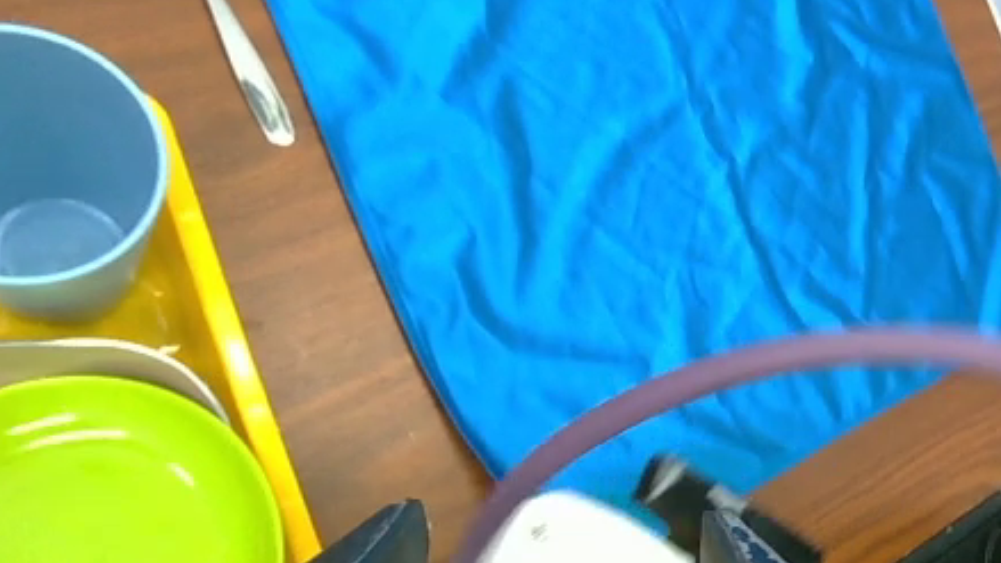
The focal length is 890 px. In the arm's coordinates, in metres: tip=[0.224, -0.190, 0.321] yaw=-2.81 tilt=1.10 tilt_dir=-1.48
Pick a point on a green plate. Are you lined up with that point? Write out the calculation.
Green plate: at (64, 520)
Where the gripper would land, going straight down: (311, 548)
Offset right in the image ≈ -0.098 m
Offset up in the image ≈ 0.008 m
Image right, in the arm's axes = (cos(yaw), sin(yaw)) = (cos(-2.81), sin(-2.81)) = (-0.946, -0.326)
Image up, in the arm's axes = (-sin(yaw), cos(yaw)) = (0.326, -0.946)
Move = offset right · image right + offset up · image up = -0.098 · (-0.946, -0.326) + 0.008 · (0.326, -0.946) = (0.095, 0.024) m
Goal = tip + move = (0.224, -0.190) + (0.095, 0.024) = (0.319, -0.166) m
Length of the move = √(0.095² + 0.024²) = 0.098 m
Lined up (within 0.02 m)? 0.098 ≥ 0.02, so no
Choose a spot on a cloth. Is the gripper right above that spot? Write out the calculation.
Cloth: at (644, 108)
Where the gripper would land, going straight down: (311, 548)
Offset right in the image ≈ 0.181 m
Offset up in the image ≈ 0.270 m
Image right, in the arm's axes = (cos(yaw), sin(yaw)) = (cos(-2.81), sin(-2.81)) = (-0.946, -0.326)
Image up, in the arm's axes = (-sin(yaw), cos(yaw)) = (0.326, -0.946)
Move = offset right · image right + offset up · image up = 0.181 · (-0.946, -0.326) + 0.270 · (0.326, -0.946) = (-0.083, -0.314) m
Goal = tip + move = (0.224, -0.190) + (-0.083, -0.314) = (0.141, -0.504) m
Length of the move = √((-0.083)² + (-0.314)²) = 0.325 m
Lined up (within 0.02 m)? 0.325 ≥ 0.02, so no
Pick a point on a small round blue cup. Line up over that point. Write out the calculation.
Small round blue cup: at (14, 149)
Where the gripper would land, going straight down: (311, 548)
Offset right in the image ≈ -0.131 m
Offset up in the image ≈ 0.152 m
Image right, in the arm's axes = (cos(yaw), sin(yaw)) = (cos(-2.81), sin(-2.81)) = (-0.946, -0.326)
Image up, in the arm's axes = (-sin(yaw), cos(yaw)) = (0.326, -0.946)
Move = offset right · image right + offset up · image up = -0.131 · (-0.946, -0.326) + 0.152 · (0.326, -0.946) = (0.173, -0.101) m
Goal = tip + move = (0.224, -0.190) + (0.173, -0.101) = (0.397, -0.291) m
Length of the move = √(0.173² + (-0.101)²) = 0.200 m
Lined up before moving (within 0.02 m)? 0.200 ≥ 0.02, so no
